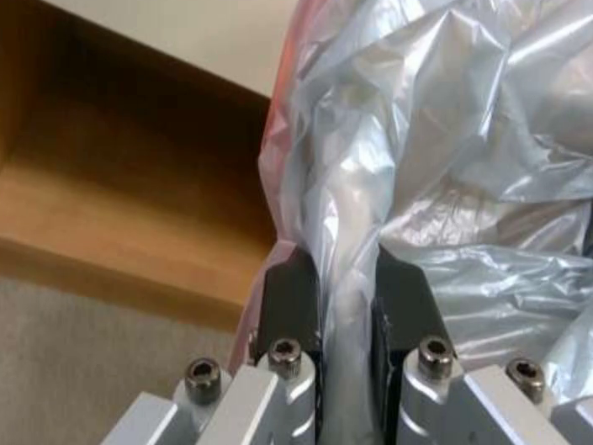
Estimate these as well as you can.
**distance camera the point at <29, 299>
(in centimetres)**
45.1 centimetres.

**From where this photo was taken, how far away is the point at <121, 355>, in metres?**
0.460 metres.

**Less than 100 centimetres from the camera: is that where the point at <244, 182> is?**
Yep.

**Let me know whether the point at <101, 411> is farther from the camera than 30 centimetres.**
Yep.

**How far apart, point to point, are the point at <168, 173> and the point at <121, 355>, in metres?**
0.180 metres.

